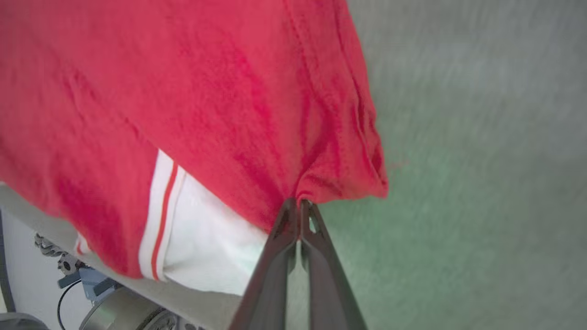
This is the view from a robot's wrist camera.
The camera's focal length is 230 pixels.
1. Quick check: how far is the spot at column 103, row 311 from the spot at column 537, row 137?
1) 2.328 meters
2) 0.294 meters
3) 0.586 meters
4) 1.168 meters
3
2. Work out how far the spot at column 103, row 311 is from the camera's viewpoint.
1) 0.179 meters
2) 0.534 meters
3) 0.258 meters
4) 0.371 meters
4
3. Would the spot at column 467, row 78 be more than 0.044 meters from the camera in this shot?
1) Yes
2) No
1
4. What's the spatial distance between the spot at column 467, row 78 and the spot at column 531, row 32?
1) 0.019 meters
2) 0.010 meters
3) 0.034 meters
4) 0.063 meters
3
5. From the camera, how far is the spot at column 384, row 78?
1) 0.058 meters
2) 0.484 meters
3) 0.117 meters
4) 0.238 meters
3
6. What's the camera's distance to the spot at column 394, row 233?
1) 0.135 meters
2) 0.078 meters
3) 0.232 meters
1
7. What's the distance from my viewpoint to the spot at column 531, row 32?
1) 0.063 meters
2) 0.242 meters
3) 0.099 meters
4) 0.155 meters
3
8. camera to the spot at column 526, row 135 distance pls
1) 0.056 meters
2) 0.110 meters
2
